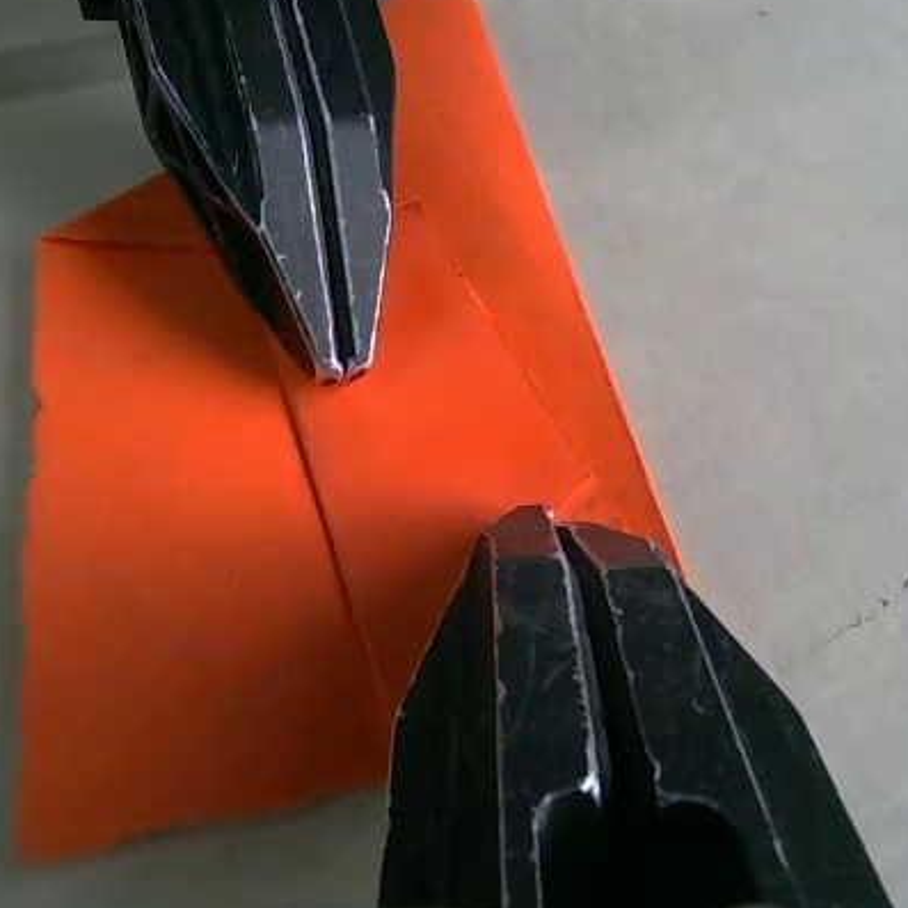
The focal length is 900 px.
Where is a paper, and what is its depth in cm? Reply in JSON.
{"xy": [252, 534], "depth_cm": 10.5}
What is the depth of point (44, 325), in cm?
11.5
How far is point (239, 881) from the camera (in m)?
0.09
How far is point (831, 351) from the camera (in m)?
0.13
